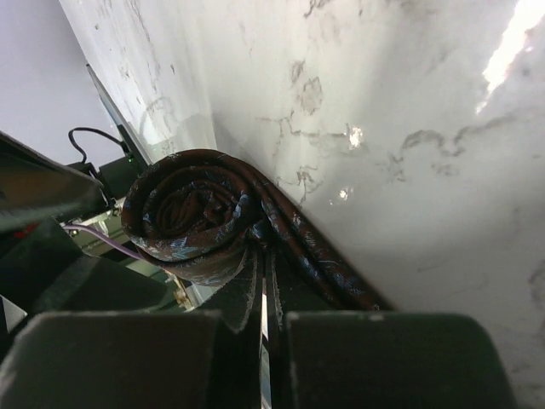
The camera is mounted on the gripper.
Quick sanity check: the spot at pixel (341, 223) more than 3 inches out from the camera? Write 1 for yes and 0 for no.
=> 1
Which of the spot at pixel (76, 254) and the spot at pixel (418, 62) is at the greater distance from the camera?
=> spot at pixel (76, 254)
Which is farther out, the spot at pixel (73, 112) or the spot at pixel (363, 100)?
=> spot at pixel (73, 112)
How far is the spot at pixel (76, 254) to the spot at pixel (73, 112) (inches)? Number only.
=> 25.7
